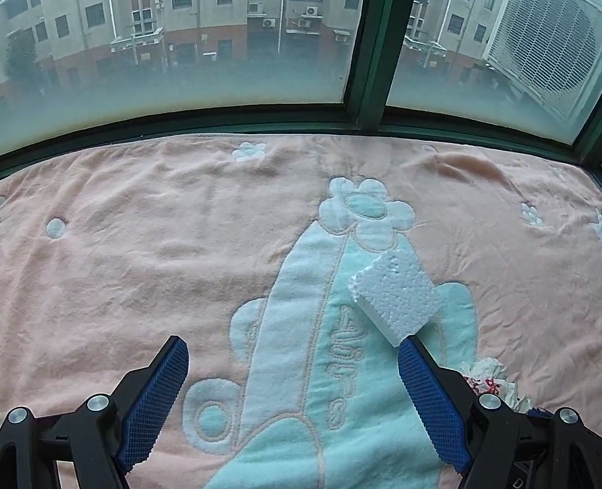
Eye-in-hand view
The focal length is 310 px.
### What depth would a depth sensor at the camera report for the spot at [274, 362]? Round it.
21 cm

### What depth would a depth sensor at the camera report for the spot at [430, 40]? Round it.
33 cm

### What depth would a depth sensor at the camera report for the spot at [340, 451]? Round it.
17 cm

